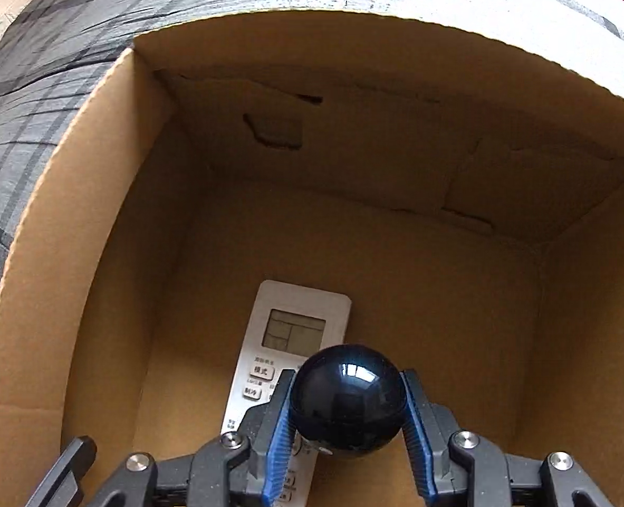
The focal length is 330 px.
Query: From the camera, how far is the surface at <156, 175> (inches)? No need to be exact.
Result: 6 inches
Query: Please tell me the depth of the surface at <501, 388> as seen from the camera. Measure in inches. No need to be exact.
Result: 5 inches
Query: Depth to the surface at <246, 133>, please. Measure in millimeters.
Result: 154 millimeters
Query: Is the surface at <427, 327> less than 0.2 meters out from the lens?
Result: yes
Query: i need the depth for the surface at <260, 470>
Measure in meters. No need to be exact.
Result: 0.07 meters
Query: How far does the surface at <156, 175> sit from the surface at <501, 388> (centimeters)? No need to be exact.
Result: 21 centimeters
